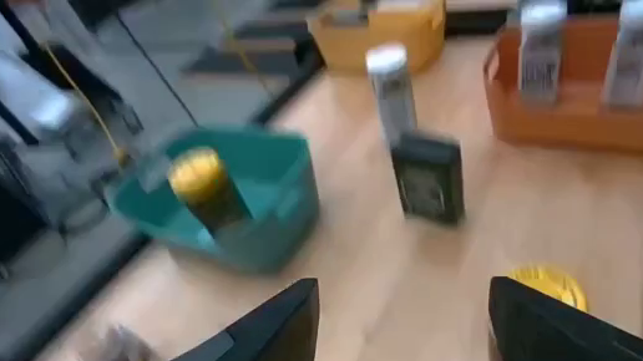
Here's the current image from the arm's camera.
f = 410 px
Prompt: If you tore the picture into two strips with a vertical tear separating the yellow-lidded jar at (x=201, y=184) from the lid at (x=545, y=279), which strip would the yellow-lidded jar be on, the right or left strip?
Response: left

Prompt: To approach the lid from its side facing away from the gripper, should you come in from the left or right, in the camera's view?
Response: right

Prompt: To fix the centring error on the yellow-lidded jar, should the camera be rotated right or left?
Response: left

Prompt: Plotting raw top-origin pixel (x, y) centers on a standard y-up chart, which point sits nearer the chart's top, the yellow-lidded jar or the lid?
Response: the lid

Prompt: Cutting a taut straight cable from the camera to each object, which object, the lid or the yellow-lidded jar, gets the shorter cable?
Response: the lid

